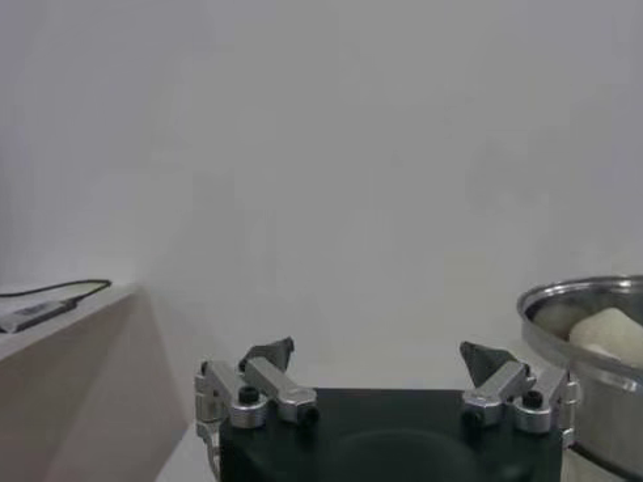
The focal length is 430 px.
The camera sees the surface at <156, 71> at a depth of 63 cm.
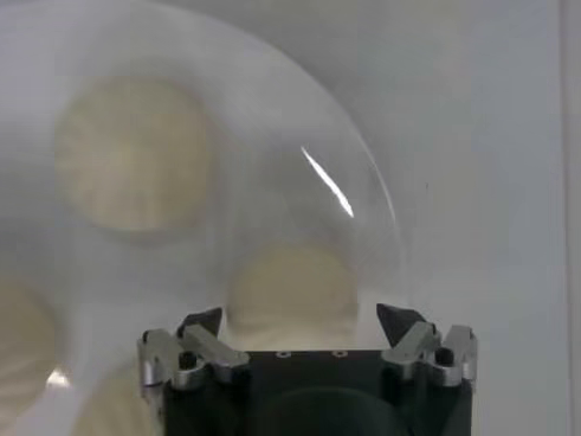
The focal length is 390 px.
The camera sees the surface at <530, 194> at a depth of 33 cm.
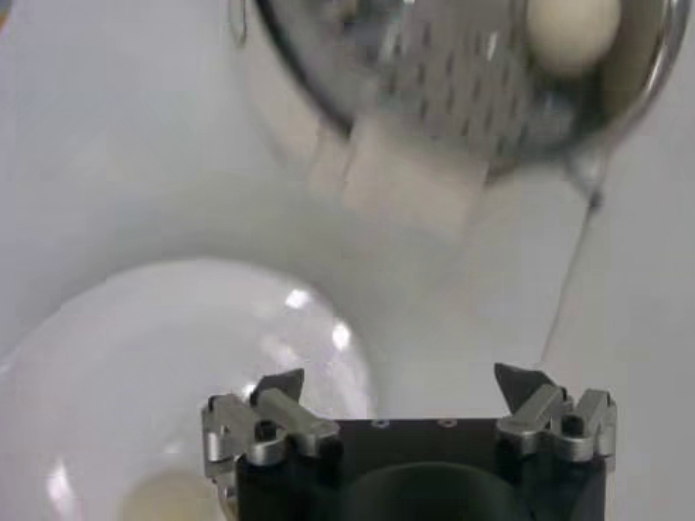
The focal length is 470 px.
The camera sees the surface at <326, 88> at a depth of 27 cm.
